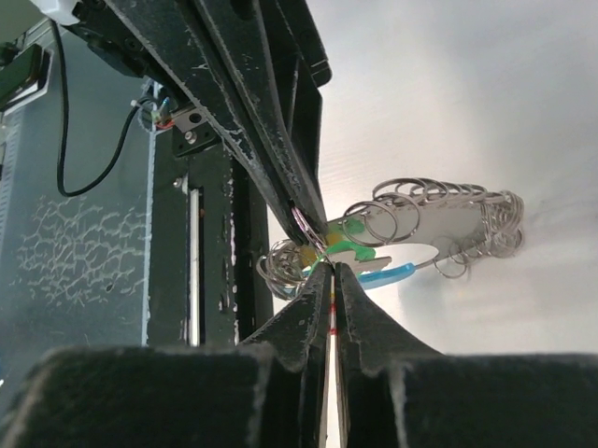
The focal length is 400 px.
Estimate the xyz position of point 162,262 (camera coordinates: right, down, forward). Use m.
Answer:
(-0.146, 0.042, 0.449)

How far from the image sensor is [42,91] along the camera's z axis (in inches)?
27.97

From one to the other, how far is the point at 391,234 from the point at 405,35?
0.26 meters

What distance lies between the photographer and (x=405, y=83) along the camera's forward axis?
1.125 feet

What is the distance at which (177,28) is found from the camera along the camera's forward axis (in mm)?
134

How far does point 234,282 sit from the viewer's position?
1.280 ft

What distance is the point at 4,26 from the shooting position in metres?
0.89

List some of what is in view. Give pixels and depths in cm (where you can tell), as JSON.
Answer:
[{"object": "yellow tag", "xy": [310, 255]}, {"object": "red tag", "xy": [332, 326]}, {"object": "green tag", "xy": [359, 249], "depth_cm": 16.8}, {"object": "light-blue sleeve", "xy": [388, 274]}]

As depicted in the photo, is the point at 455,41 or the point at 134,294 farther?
the point at 134,294

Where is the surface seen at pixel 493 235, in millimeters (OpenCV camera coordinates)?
(131, 8, 257)

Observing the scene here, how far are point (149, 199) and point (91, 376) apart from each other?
48.0 centimetres

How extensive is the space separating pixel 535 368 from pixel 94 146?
63.8 cm

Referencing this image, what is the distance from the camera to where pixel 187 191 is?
0.45m

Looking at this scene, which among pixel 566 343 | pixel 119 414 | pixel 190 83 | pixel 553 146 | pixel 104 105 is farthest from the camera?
pixel 104 105

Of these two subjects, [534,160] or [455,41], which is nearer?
[534,160]

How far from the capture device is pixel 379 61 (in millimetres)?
363

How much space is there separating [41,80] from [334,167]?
0.61 m

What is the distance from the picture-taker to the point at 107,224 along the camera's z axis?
1.706 ft
